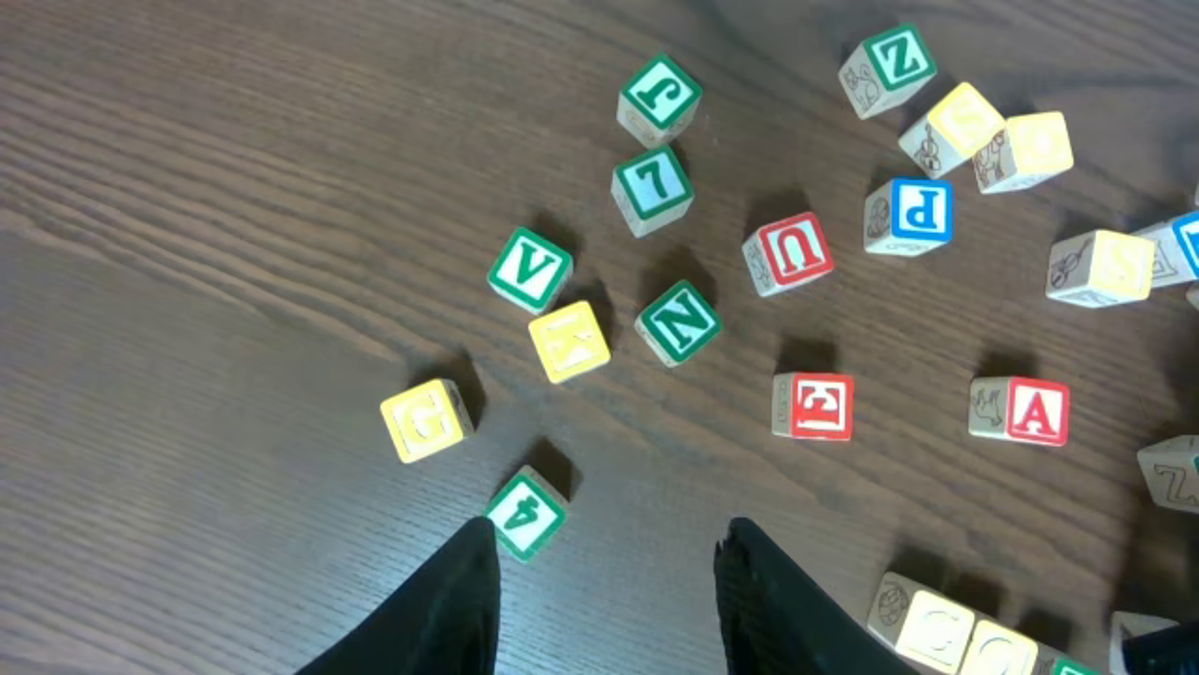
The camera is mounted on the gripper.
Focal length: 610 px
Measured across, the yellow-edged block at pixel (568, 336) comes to 3.1 centimetres.
